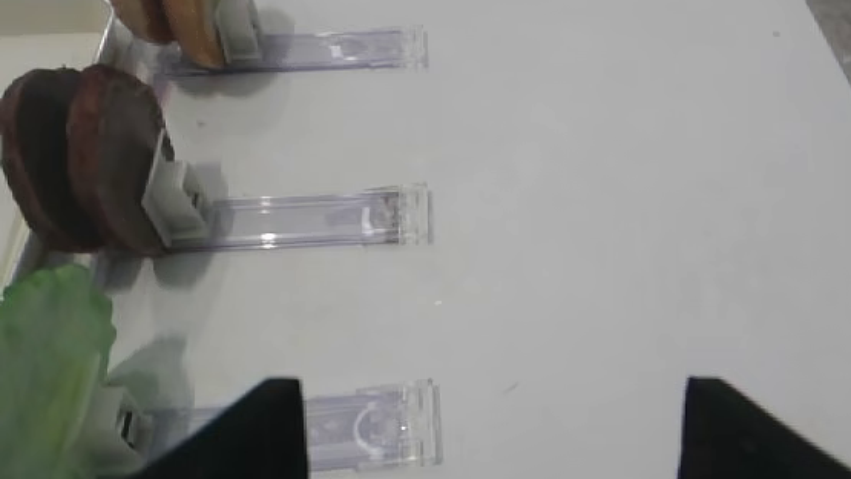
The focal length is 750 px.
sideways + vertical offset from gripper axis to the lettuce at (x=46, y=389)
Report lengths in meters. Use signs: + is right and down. -0.165, 0.075
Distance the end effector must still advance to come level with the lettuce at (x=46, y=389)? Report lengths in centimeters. 14.0
